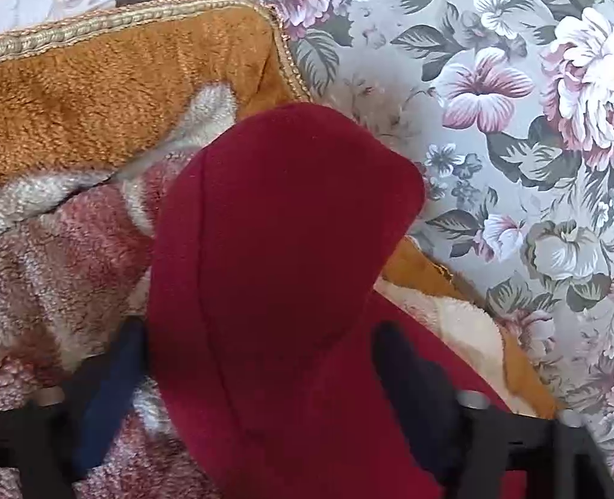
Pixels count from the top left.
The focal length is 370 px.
I'd like the distance from the camera to the sleeve at column 281, row 226.
(A) 110 mm (B) 60 mm
A

For point column 145, row 59 and point column 158, row 364, how much farther from the camera is the first?
(A) 11 mm (B) 22 mm (C) 43 mm (D) 6 mm
C

Distance of point column 222, row 472 from the lens?
(A) 97 mm (B) 63 mm (C) 228 mm (D) 149 mm
A

Which object lies further away from the lens, point column 307, row 293 or point column 143, row 26?
(A) point column 307, row 293 (B) point column 143, row 26
B

Give an estimate of the distance between the sleeve at column 281, row 226 and point column 307, row 293.
(A) 21 mm (B) 11 mm
A

the depth at point column 487, row 9?
(A) 281 mm (B) 193 mm (C) 132 mm
B

